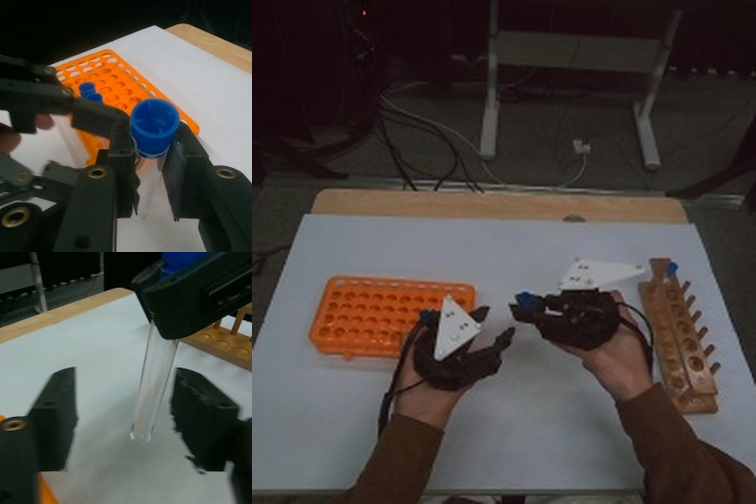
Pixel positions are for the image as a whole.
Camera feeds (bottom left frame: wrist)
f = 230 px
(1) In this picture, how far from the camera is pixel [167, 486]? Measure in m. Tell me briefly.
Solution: Pixel [167, 486] lies at roughly 0.209 metres from the camera.
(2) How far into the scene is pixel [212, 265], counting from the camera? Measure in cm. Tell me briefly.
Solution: Relative to the camera, pixel [212, 265] sits at a depth of 8.1 centimetres.
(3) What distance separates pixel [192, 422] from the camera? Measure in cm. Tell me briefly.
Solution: From where the picture was taken, pixel [192, 422] is about 8.8 centimetres away.
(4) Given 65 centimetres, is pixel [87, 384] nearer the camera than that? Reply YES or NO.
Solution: YES.
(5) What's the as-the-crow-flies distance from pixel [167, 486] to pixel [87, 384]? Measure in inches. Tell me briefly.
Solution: Pixel [167, 486] and pixel [87, 384] sit about 6.2 inches from each other.
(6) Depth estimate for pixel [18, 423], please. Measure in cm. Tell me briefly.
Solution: Relative to the camera, pixel [18, 423] sits at a depth of 7.0 centimetres.
